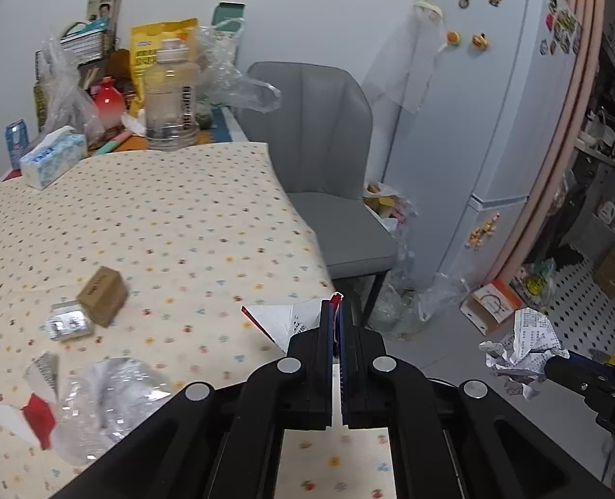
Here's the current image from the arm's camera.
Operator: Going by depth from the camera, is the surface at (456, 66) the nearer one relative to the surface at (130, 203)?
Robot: No
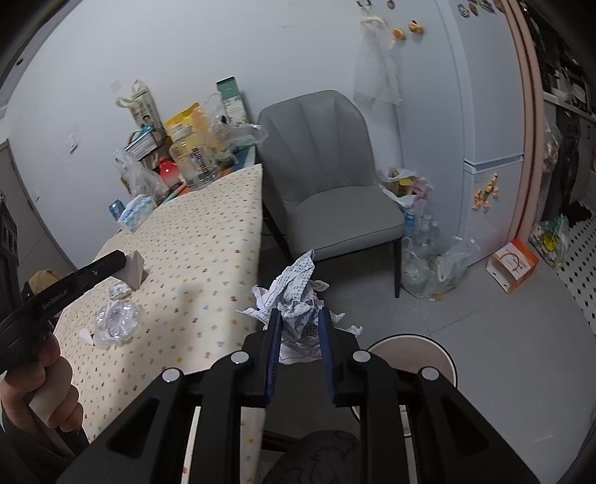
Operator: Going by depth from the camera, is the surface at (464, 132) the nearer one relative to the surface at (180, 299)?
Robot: No
